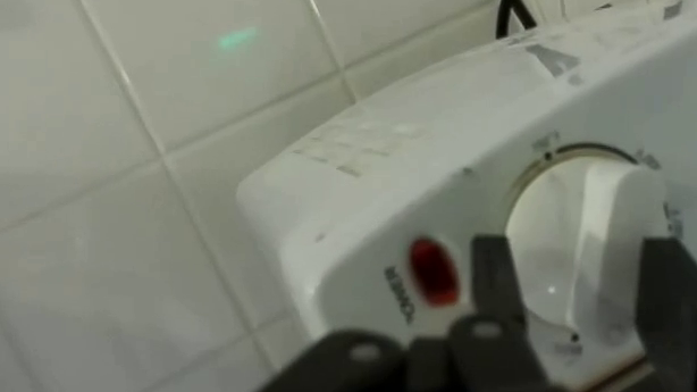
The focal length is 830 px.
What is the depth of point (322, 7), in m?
0.489
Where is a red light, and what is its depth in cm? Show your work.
Pixel: (434, 273)
Endpoints: (422, 238), (444, 304)
Span in pixels = sqrt((444 - 422)^2 + (304 - 238)^2) = 70 px
True span ≈ 1.5 cm
Depth = focal length * true span / span in pixels = 830 * 1.5 / 70 = 17.8 cm
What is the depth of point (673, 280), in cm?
14.9
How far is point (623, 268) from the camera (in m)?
0.179
